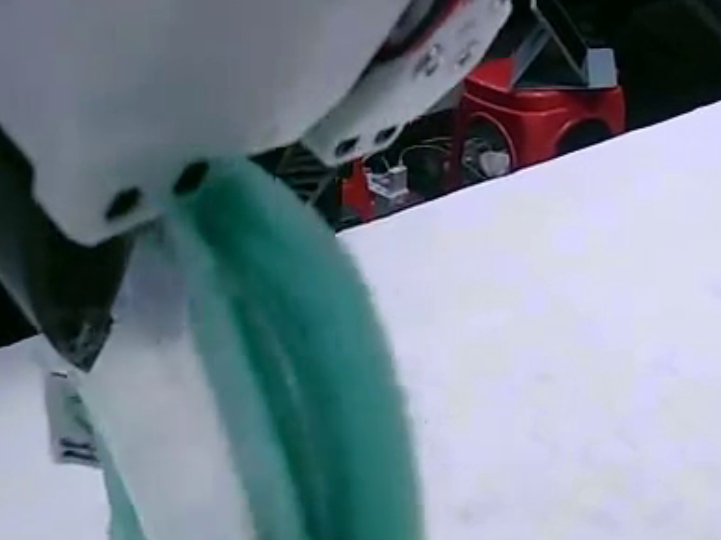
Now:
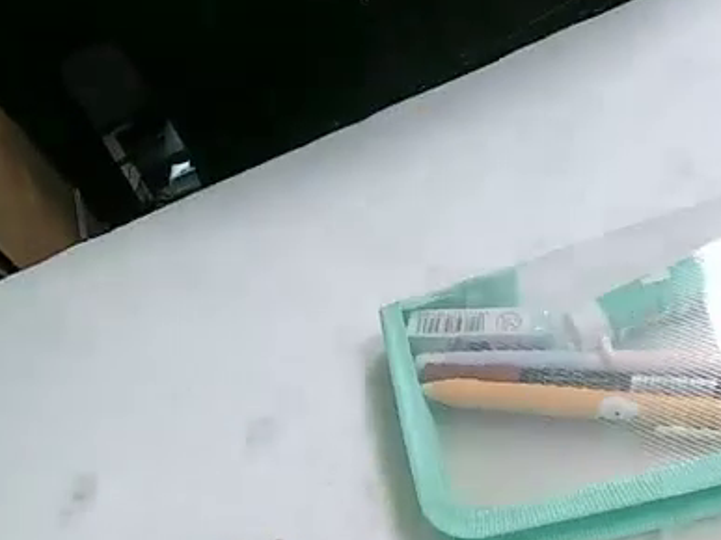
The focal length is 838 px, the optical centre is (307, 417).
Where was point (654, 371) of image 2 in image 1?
out of view
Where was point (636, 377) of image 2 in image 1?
out of view
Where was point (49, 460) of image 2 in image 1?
out of view
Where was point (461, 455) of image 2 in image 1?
out of view
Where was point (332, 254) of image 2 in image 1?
out of view
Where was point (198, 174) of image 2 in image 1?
out of view
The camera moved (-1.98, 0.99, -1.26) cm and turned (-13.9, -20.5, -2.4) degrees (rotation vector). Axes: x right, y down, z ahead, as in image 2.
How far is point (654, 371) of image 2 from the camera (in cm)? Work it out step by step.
In image 1: out of view, so can't triangulate
Depth by eye ≈ 33.6 cm
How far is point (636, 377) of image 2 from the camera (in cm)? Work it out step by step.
In image 1: out of view, so can't triangulate
Depth by eye ≈ 33.8 cm
